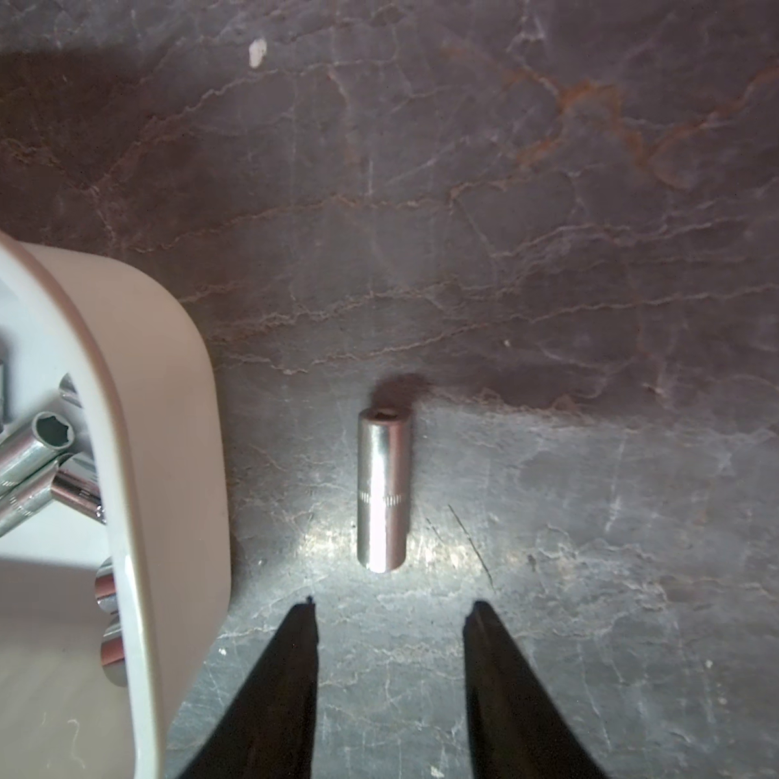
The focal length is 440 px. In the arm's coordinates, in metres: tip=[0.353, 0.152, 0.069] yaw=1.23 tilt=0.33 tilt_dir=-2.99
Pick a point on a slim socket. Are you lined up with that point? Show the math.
Slim socket: at (382, 488)
Where the gripper would land: (412, 521)
Offset right in the image: about -0.009 m
Offset up in the image: about 0.013 m
Image right, in the arm's axes = (cos(yaw), sin(yaw)) = (cos(1.23), sin(1.23)) = (0.334, 0.942)
Image up, in the arm's axes = (-sin(yaw), cos(yaw)) = (-0.942, 0.334)
Move = offset right * image right + offset up * image up = -0.009 * (0.334, 0.942) + 0.013 * (-0.942, 0.334) = (-0.015, -0.004) m
Goal = tip + move = (0.353, 0.152) + (-0.015, -0.004) = (0.338, 0.148) m
Length of the move = sqrt((-0.015)^2 + (-0.004)^2) = 0.016 m
Lined up (within 0.02 m)? 0.016 < 0.02, so yes
